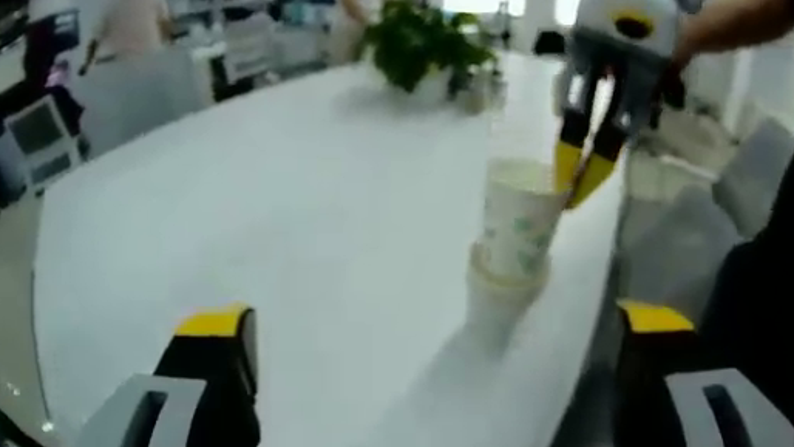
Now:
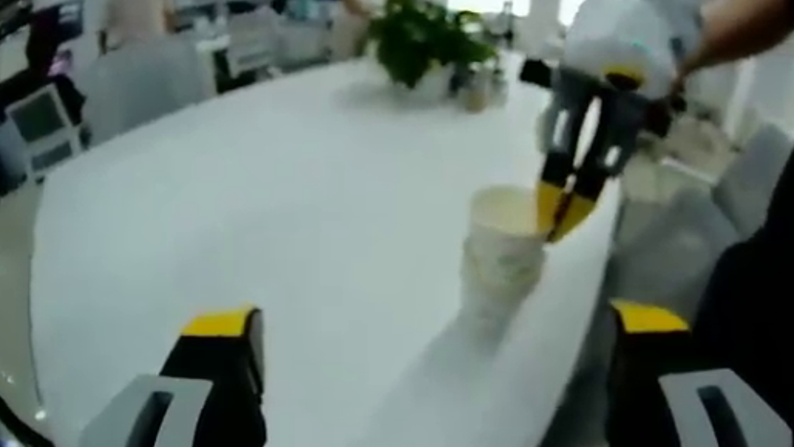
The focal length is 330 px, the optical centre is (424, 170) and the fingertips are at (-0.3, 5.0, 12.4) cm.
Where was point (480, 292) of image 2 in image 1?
[485, 299]
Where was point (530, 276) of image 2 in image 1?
[536, 280]
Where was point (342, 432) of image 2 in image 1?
[346, 440]
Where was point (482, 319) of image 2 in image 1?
[486, 328]
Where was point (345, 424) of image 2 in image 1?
[349, 433]
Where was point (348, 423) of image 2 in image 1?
[352, 431]
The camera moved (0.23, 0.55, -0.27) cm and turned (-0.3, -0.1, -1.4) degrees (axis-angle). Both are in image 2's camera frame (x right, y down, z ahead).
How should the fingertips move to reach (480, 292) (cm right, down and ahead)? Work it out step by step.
In image 1: (485, 299)
Lens distortion: small
Corrected for the turn = (485, 299) rotated by (0.3, 0.1, 1.4) degrees = (482, 299)
Disparity in y = 299 - 292 = 7 px, too small to triangulate
Depth ≈ 25.9 cm
Right of the camera ≈ 4.7 cm
Down from the camera ≈ 10.2 cm
Offset = (right, down, depth) - fingertips = (4.7, 10.2, 25.9) - (-0.3, 5.0, 12.4) = (5.0, 5.2, 13.5) cm
Would closing now pinch that exact spot? no
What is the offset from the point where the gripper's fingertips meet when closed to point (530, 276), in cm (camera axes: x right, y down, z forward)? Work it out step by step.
In image 1: (536, 280)
Lens distortion: small
Corrected for the turn = (536, 280) rotated by (0.3, 0.1, 1.4) degrees = (534, 281)
Disparity in y = 281 - 276 = 5 px, too small to triangulate
Depth ≈ 24.6 cm
Right of the camera ≈ 8.5 cm
Down from the camera ≈ 8.5 cm
Offset = (right, down, depth) - fingertips = (8.5, 8.5, 24.6) - (-0.3, 5.0, 12.4) = (8.8, 3.5, 12.2) cm
Would closing now pinch that exact spot? no
